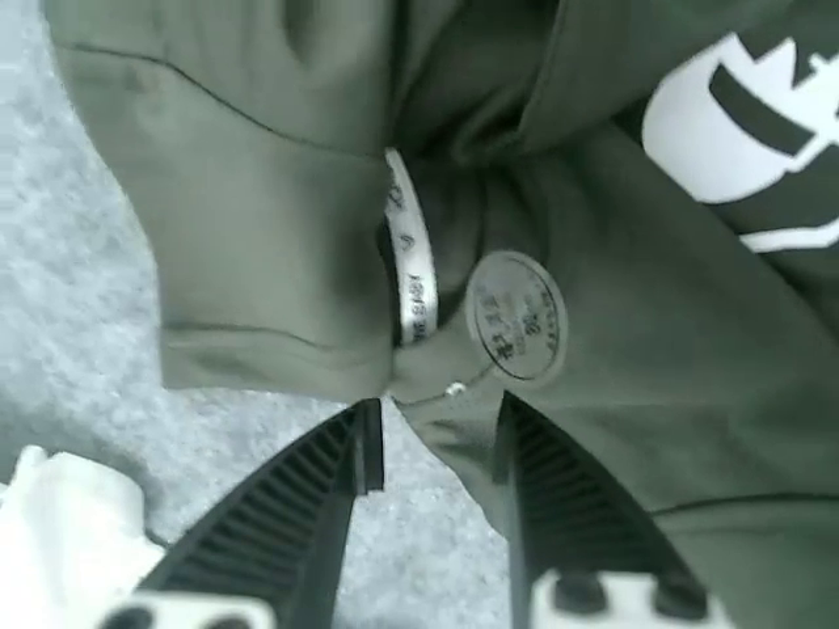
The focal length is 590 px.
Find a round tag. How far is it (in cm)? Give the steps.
Pixel: (514, 319)
Edges: (478, 267), (555, 359)
Span in the image = √((555 - 478)² + (359 - 267)²) = 120 px
Physical span ≈ 3.4 cm
Distance from the camera = focal length × physical span / span in the image = 590 × 3.4 / 120 = 16.7 cm
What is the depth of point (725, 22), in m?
0.141
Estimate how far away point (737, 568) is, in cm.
17.3
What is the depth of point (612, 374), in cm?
16.9
